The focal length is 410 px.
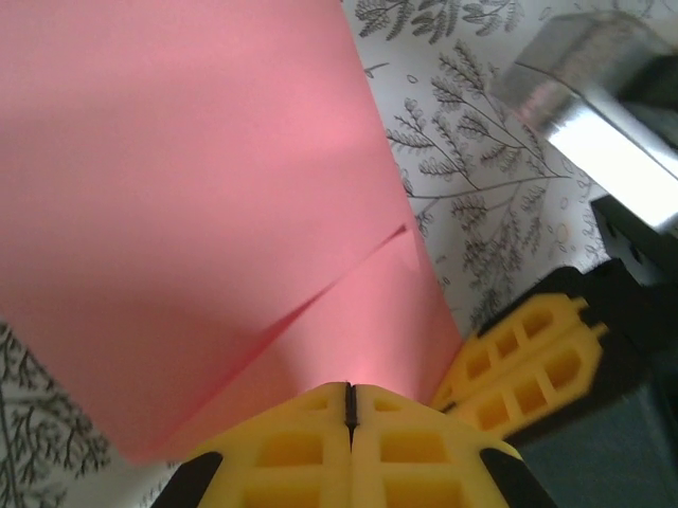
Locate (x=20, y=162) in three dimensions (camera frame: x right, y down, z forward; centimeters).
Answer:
(-6.3, -1.8, 8.0)

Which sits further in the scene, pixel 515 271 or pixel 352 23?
pixel 515 271

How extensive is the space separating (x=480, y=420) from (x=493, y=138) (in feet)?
0.334

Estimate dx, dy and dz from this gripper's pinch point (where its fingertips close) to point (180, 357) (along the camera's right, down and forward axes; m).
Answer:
(-0.040, -0.010, 0.002)

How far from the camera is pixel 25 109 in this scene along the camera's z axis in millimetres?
80

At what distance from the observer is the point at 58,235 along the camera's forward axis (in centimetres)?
8.3

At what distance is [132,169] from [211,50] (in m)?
0.035

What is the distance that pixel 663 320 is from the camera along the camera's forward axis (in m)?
0.093

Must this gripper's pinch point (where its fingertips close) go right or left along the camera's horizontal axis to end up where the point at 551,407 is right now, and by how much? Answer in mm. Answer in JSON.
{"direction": "right", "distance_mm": 49}

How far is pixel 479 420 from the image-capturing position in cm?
11.8

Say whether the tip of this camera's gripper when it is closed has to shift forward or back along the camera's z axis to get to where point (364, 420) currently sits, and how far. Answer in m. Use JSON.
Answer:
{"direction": "back", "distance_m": 0.021}

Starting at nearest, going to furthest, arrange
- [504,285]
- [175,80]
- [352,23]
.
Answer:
[175,80] → [352,23] → [504,285]

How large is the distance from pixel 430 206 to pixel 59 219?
4.11 inches

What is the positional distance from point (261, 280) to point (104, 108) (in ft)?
0.171

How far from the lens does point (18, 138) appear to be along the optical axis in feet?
0.260

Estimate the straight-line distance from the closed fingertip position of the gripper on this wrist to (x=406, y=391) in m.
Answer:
0.045

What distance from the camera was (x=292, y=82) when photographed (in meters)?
0.111

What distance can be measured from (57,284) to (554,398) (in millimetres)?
116

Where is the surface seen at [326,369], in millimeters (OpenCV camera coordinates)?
(-5, 33, 117)

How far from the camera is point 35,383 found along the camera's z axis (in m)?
0.081

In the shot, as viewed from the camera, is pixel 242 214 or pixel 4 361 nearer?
pixel 4 361

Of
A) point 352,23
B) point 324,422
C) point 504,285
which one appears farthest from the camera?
point 504,285

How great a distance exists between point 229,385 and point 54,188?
2.28 inches

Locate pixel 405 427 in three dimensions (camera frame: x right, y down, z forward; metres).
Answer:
(0.011, 0.029, 0.070)

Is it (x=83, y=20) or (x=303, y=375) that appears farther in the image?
(x=303, y=375)

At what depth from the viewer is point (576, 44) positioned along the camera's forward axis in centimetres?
7.7

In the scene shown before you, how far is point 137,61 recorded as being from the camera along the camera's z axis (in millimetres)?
90
